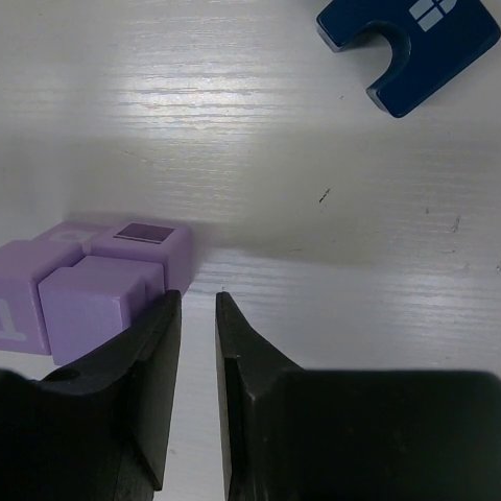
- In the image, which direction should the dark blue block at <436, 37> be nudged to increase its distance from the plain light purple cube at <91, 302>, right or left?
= right
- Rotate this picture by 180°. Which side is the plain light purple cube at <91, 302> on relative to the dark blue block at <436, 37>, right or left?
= right
